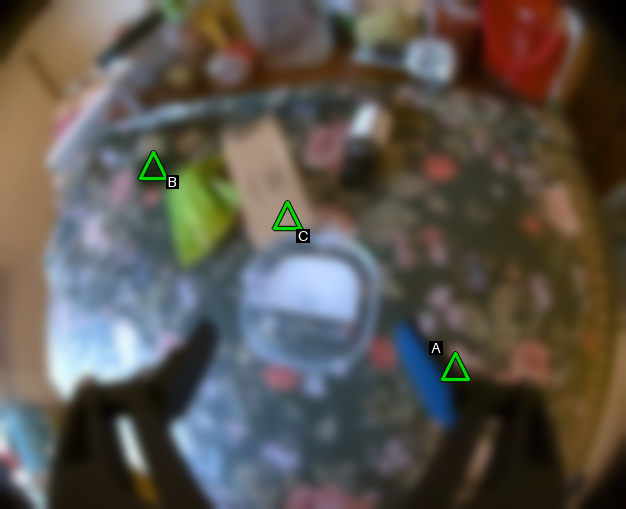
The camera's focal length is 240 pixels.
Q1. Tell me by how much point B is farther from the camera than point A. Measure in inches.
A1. 4.5

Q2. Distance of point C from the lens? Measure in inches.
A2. 5.5

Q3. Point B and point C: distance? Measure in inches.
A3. 6.0

